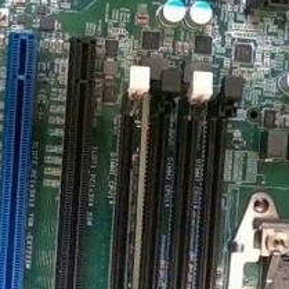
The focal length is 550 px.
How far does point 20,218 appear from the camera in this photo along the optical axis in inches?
7.02

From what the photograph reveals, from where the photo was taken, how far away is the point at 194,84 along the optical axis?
17.8cm

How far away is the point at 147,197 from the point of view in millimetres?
191

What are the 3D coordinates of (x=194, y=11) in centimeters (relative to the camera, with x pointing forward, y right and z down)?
(19.0, 1.6, -4.5)

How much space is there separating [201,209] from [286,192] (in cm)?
3.3

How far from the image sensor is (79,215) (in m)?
0.184

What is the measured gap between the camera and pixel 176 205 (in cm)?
19.3

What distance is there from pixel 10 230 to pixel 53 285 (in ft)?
0.086

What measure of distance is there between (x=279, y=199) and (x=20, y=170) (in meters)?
0.094

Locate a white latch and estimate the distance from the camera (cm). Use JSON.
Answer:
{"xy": [140, 80], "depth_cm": 17.6}

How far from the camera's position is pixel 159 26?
196mm

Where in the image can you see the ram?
[137,221]

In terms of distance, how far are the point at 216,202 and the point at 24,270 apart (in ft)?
0.234

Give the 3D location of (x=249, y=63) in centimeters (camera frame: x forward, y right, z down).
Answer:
(20.1, 3.7, -2.9)

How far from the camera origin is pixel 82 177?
185mm

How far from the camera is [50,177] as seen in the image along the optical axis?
18.7 cm
